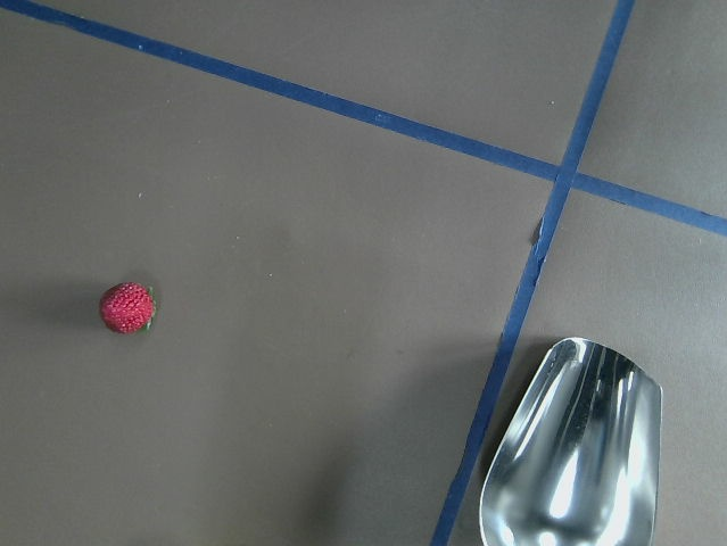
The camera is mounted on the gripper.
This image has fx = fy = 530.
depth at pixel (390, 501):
0.34 meters
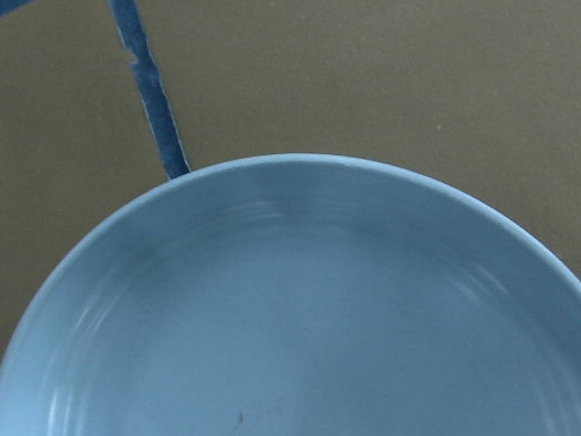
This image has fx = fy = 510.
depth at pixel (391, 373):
0.16 meters
